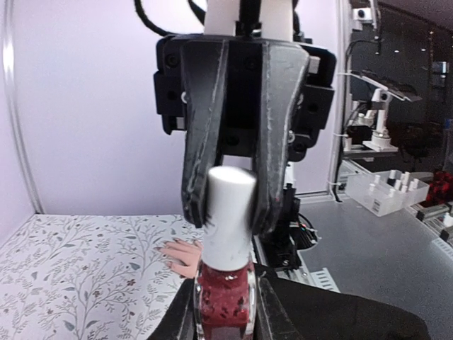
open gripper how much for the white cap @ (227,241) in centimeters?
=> 1.2 cm, roughly.
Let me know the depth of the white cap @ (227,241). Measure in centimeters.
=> Depth: 6.6 cm.
